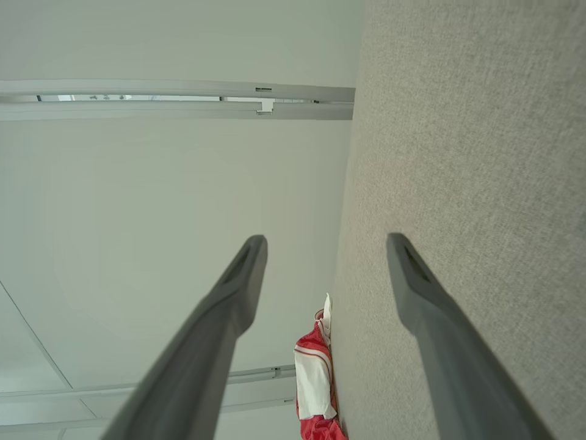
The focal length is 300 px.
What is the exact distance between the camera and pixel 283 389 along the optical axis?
115.5cm

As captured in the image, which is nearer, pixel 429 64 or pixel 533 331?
pixel 533 331

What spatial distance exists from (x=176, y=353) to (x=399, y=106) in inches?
9.32

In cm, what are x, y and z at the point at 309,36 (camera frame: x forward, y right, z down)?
(64.4, 3.6, -39.7)

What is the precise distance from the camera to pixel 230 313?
0.265 ft

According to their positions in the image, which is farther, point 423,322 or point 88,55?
point 88,55

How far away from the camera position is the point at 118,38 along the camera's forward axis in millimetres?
625

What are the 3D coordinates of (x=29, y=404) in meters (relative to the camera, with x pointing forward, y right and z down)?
(1.190, -1.026, 0.720)

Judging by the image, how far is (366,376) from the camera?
34.8 centimetres

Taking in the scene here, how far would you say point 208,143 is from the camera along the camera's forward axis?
742 millimetres

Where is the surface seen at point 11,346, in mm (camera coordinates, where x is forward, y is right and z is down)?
(1027, -936, 420)

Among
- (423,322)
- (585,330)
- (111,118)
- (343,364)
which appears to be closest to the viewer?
(423,322)

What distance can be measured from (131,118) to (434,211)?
719mm

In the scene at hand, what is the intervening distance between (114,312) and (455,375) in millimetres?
1141

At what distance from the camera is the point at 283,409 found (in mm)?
1082

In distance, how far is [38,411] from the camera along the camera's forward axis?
121.8cm

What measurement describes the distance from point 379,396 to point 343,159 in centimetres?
59.0

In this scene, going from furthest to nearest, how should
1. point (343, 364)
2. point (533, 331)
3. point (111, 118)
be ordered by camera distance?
1. point (111, 118)
2. point (343, 364)
3. point (533, 331)

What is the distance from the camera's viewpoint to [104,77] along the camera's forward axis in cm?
66.1

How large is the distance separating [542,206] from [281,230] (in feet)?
2.56

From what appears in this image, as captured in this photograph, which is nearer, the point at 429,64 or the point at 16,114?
the point at 429,64

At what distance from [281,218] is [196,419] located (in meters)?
0.81

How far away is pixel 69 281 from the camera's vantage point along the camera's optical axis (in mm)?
918
